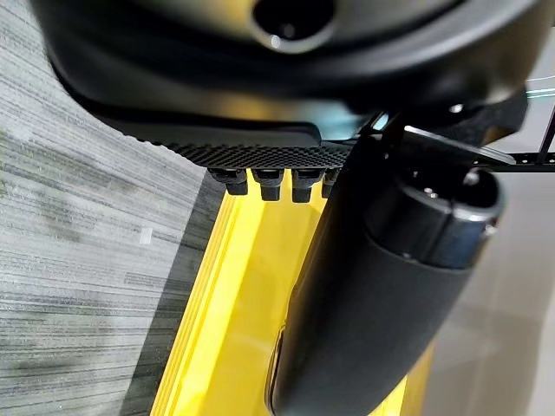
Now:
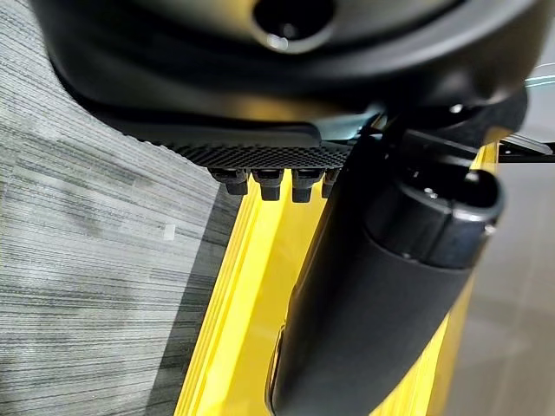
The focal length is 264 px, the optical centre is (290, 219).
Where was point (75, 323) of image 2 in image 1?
[42, 329]
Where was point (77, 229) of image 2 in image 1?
[47, 230]
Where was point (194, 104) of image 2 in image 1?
on the gripper
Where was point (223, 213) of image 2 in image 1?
[202, 217]
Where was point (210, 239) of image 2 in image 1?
[189, 244]
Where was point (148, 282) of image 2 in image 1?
[122, 287]
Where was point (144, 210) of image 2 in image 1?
[119, 212]
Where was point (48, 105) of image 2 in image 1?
[20, 104]
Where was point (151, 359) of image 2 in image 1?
[124, 367]
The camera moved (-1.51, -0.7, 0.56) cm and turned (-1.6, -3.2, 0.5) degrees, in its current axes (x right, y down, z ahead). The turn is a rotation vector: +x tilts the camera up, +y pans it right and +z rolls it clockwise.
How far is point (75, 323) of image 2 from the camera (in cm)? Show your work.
Match in image 1: (42, 329)
Lens distortion: small
With the camera's turn undone = (42, 329) rotated by (1.6, 3.2, -0.5) degrees = (72, 317)
Shift in y = 317 - 323 = -6 px, too small to triangulate
Depth by eye ≈ 55.3 cm
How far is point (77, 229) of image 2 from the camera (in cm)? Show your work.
Match in image 1: (47, 230)
Lens distortion: small
With the camera's turn undone = (47, 230) rotated by (1.6, 3.2, -0.5) degrees = (73, 224)
Shift in y = 224 - 229 = -5 px, too small to triangulate
Depth by eye ≈ 52.5 cm
